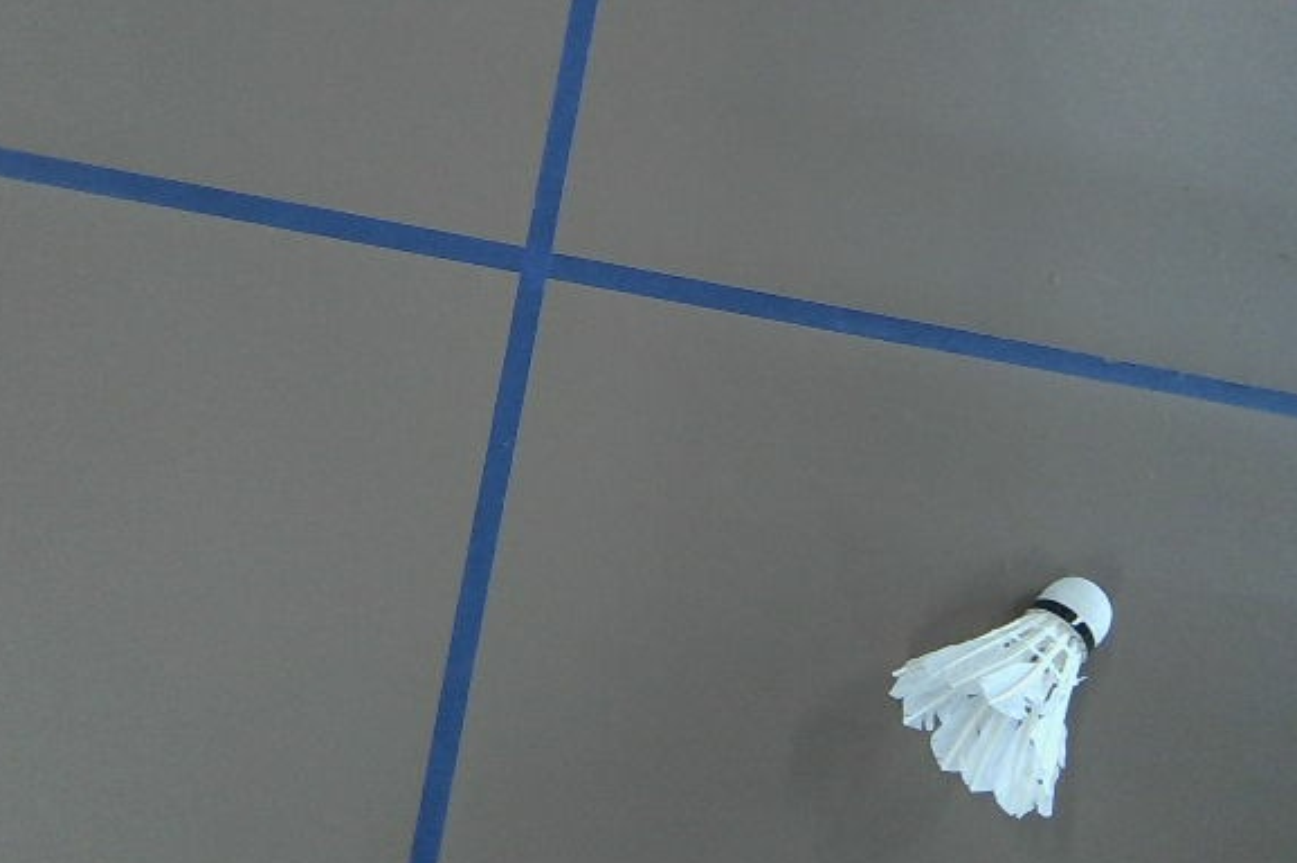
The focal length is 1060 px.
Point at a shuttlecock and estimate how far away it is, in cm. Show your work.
Position in the image: (994, 693)
Edge pixels: (919, 657), (1067, 703)
Span in pixels = sqrt((1067 - 919)^2 + (703 - 657)^2) = 155 px
Physical span: about 5.3 cm
Depth = focal length * physical span / span in pixels = 1060 * 5.3 / 155 = 36.2 cm
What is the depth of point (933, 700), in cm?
40.9
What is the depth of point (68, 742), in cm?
36.6
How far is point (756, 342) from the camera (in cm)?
41.1
